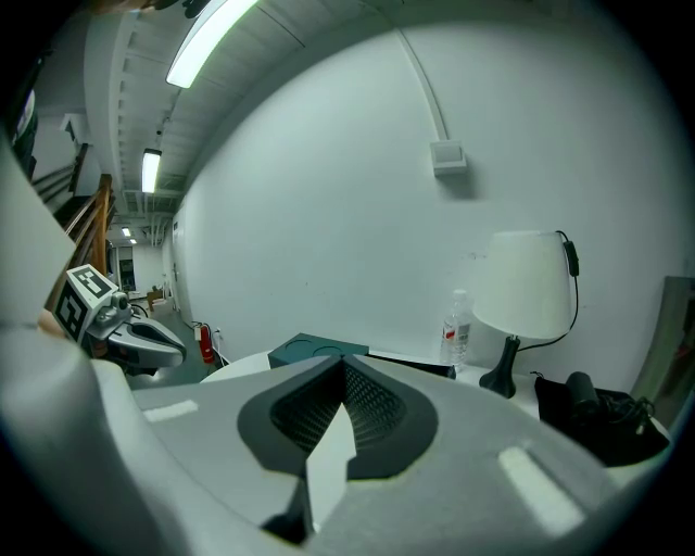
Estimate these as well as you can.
Operator: Tell me the distance between point column 344, row 191 and point column 409, row 134.
a. 179 mm
b. 280 mm
Robot: b.
Operator: Tell me the distance between point column 376, row 169 and point column 235, row 329.
a. 1354 mm
b. 768 mm
Robot: a.
Operator: Tell me the distance between point column 265, row 188 and point column 313, row 356.
a. 3542 mm
b. 804 mm
c. 1688 mm
Robot: b.
Operator: Work out which of point column 265, row 188 and point column 400, row 186 is closer to the camera.
a. point column 265, row 188
b. point column 400, row 186
Robot: b.
Operator: Point column 344, row 191 and point column 313, row 356: which of them is farther from the lens?
a. point column 313, row 356
b. point column 344, row 191
Robot: b.
Operator: Point column 235, row 329 and point column 376, row 169: which is further from the camera?
a. point column 235, row 329
b. point column 376, row 169
Robot: a.
Operator: depth from camera for point column 409, row 134
a. 59 mm
b. 110 mm
c. 388 mm
d. 207 mm
Robot: c.
